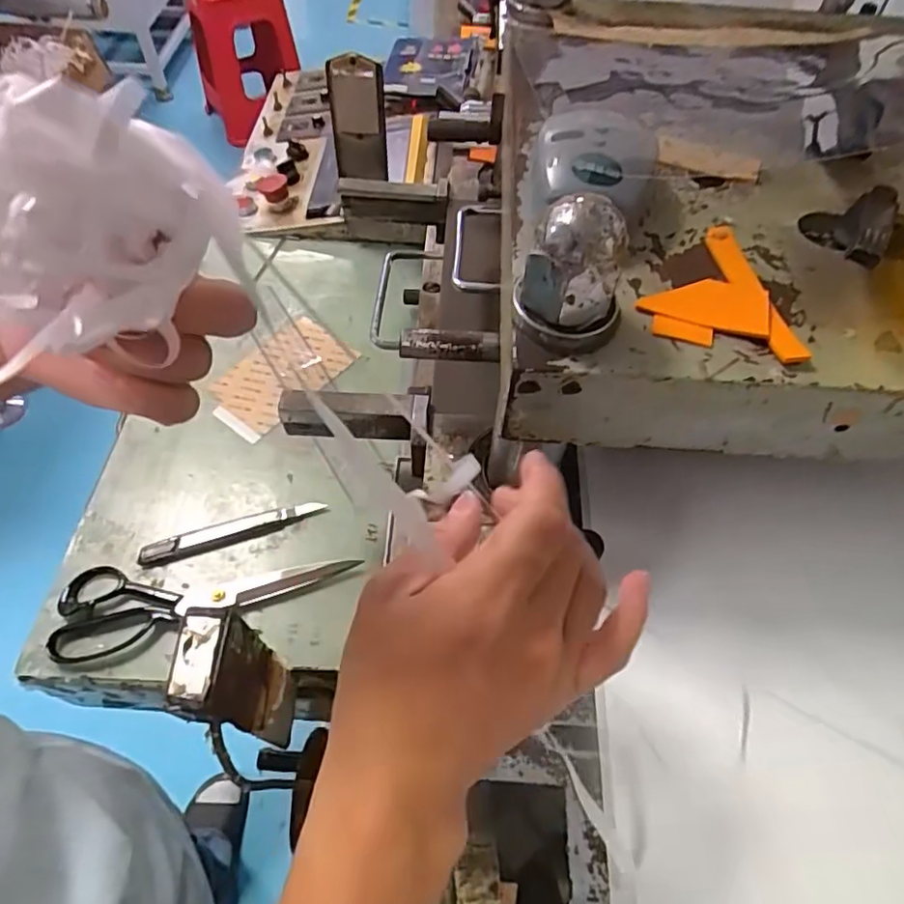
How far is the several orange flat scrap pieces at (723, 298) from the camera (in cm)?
31.6
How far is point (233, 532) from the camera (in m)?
0.544
